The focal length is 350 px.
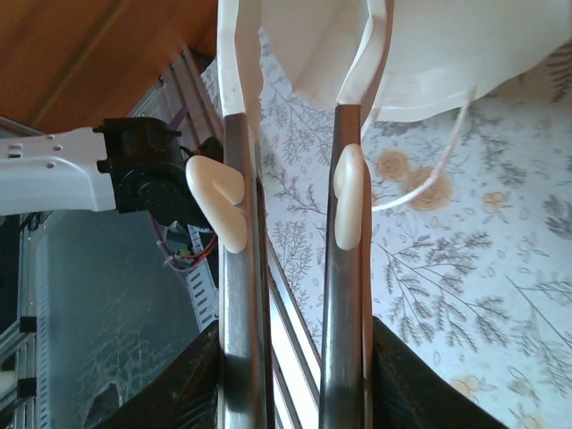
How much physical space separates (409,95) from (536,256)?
150mm

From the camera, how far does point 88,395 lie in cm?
48.6

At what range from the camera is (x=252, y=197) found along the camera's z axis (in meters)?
0.091

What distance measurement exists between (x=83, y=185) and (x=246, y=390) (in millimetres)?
281

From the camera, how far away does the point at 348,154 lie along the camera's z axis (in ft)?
0.280

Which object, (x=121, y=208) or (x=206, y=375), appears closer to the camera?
(x=206, y=375)

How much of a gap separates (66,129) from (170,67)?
8.56 inches

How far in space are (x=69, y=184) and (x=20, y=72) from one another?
365 mm

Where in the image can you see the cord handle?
(437, 174)

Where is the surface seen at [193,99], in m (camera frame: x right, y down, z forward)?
(-0.144, -0.181, 0.531)

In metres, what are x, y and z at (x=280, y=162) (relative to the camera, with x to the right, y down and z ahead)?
(-0.008, -0.064, 0.402)

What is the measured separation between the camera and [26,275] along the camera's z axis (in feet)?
2.340

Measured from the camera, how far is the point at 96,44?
0.524 meters

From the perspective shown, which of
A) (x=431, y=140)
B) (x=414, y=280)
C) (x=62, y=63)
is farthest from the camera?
(x=62, y=63)

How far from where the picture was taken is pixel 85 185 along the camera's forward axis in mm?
293

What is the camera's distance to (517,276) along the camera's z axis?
24.5 cm

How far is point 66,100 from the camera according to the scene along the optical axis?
1.884 feet
